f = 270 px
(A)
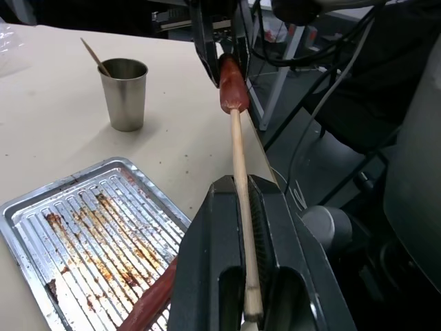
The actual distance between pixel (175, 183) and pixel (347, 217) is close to 30.5 cm.
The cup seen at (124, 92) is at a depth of 35.4 cm.
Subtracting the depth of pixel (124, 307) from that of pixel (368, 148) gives 82.5 cm.
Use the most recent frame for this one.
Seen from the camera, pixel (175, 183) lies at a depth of 32.6 cm.
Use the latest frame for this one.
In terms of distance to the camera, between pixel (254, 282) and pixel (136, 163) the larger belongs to pixel (136, 163).
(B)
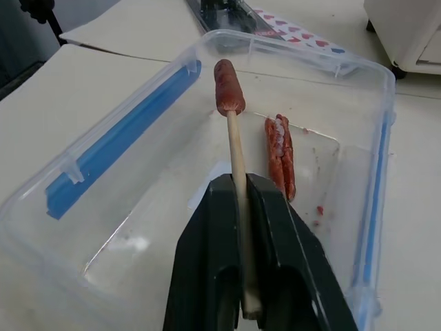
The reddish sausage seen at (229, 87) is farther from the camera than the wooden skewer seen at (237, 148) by 4.9 cm.
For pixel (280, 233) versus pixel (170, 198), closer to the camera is pixel (280, 233).
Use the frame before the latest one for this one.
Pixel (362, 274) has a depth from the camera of 36.0 cm.
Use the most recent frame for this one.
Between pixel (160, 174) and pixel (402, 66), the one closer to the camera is pixel (160, 174).
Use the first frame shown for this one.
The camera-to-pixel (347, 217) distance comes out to 45.2 cm.
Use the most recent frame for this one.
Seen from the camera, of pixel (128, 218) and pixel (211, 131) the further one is pixel (211, 131).
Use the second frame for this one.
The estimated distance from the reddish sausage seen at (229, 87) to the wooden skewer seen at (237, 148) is 6.2 cm.
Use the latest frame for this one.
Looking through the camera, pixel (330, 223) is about 17.3 cm away.
